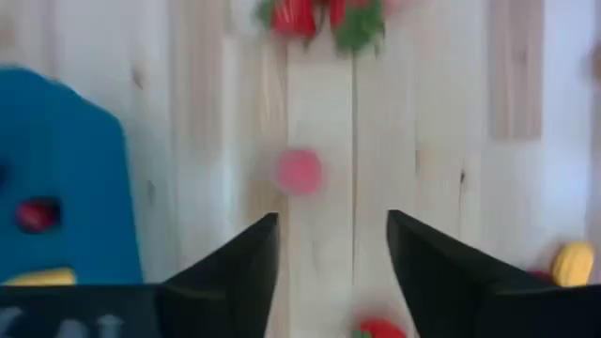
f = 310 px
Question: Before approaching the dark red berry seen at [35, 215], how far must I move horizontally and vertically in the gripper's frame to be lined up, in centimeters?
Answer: 18.2 cm left / 3.6 cm down

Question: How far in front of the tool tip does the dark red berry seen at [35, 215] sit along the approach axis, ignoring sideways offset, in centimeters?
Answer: around 7.4 cm

